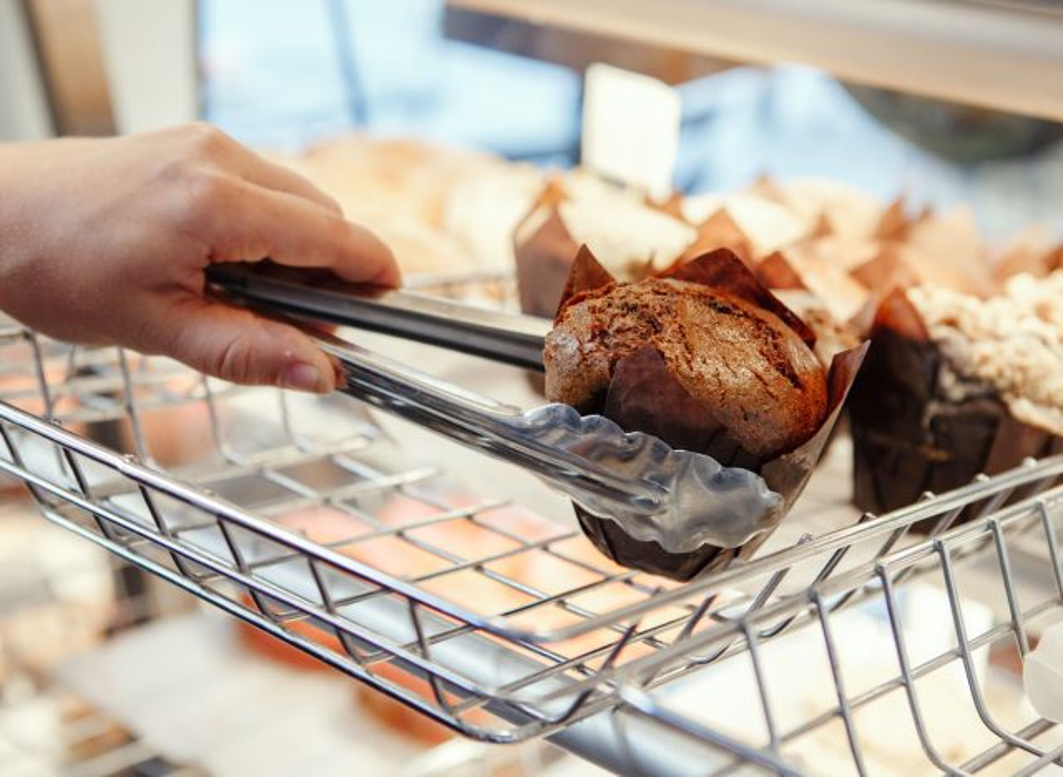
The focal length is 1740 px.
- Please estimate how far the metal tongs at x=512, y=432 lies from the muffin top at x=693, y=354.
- My estimate is 5.8 cm.
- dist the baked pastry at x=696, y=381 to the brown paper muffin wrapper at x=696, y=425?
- Somewhere around 1.3 cm.
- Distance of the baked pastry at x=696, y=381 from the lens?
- Estimated at 47.1 cm.
